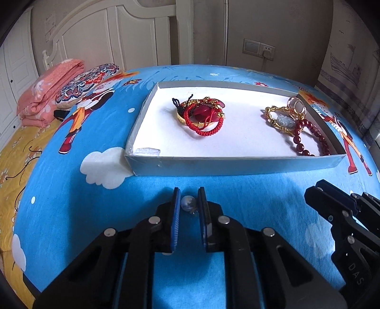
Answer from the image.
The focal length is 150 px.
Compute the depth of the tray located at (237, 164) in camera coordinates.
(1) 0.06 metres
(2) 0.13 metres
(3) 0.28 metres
(2) 0.13 metres
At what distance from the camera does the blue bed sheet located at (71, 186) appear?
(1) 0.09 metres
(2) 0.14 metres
(2) 0.14 metres
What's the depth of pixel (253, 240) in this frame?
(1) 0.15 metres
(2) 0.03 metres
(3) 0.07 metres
(3) 0.07 metres
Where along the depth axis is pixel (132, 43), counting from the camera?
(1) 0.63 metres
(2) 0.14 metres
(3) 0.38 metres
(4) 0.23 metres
(1) 0.63 metres
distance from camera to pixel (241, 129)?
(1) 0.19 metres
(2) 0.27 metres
(1) 0.19 metres
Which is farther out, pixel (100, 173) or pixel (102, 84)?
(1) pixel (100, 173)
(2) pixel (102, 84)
(2) pixel (102, 84)
